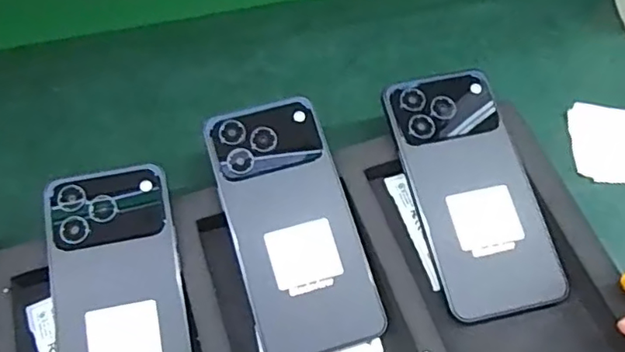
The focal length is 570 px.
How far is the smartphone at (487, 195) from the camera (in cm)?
36.6
